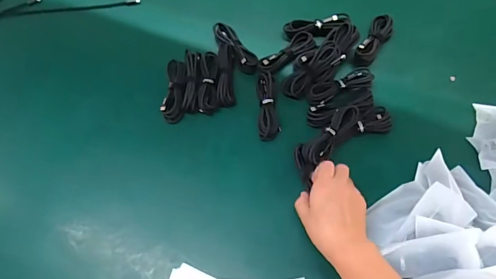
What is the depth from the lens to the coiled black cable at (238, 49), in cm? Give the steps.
Opposite edges: (214, 24), (255, 71)
True size parallel to the image plane ≈ 10.7 cm
Size in pixels = √((255 − 214)² + (71 − 24)²) = 62 px
Focal length ≈ 370 px
Depth = focal length × true size / size in pixels = 370 × 10.7 / 62 = 63.9 cm
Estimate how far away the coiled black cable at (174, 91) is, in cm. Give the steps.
Opposite edges: (174, 59), (171, 124)
True size parallel to the image plane ≈ 10.6 cm
Size in pixels = √((174 − 171)² + (124 − 59)²) = 65 px
Depth = focal length × true size / size in pixels = 370 × 10.6 / 65 = 60.3 cm
